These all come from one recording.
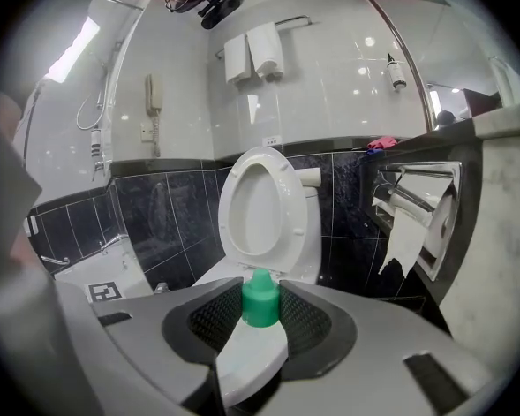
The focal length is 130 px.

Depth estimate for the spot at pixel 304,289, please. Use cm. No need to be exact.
8
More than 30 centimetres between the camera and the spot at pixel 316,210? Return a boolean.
true
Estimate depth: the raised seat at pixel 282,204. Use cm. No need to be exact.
39
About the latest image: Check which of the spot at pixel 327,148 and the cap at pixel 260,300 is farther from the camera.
spot at pixel 327,148
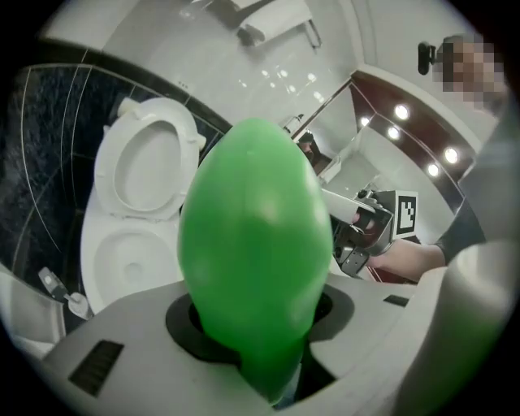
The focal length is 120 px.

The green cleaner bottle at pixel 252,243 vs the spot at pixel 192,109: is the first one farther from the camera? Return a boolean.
false
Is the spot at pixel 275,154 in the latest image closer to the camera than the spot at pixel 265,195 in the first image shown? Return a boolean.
true
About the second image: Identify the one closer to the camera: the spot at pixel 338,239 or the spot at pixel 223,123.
spot at pixel 338,239
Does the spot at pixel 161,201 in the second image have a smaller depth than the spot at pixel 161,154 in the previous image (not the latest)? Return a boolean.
true
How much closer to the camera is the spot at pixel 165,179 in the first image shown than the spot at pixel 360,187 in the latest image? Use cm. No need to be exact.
134
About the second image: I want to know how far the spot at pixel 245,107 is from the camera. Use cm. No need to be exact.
57
